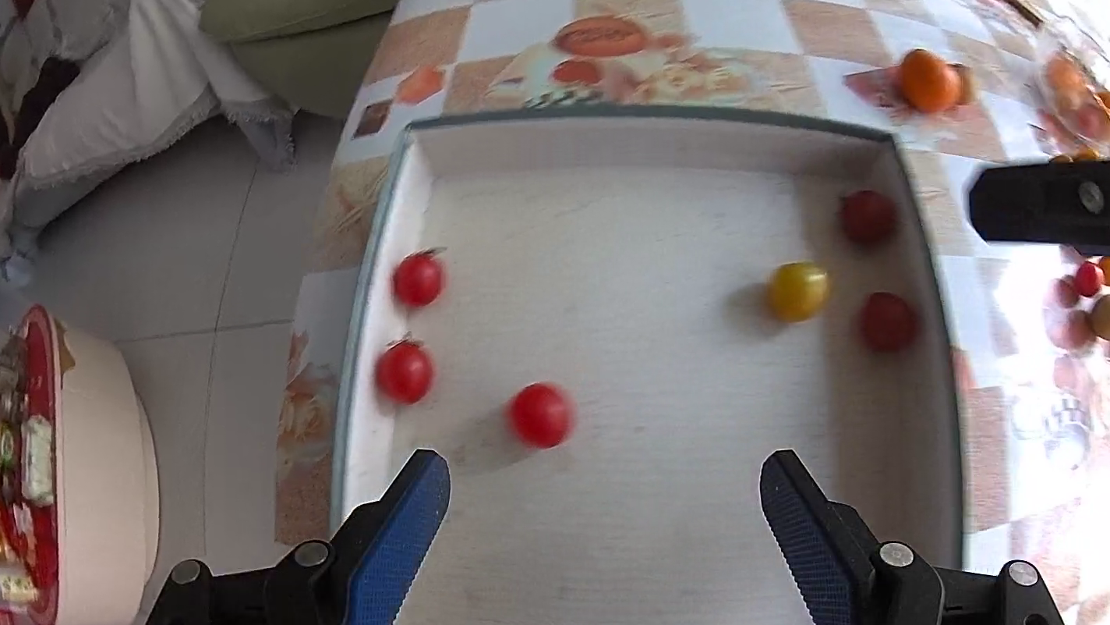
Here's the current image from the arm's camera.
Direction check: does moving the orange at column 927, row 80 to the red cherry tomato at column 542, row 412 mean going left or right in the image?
left
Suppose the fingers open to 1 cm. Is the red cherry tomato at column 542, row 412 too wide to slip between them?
yes
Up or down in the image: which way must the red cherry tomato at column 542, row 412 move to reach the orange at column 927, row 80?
up
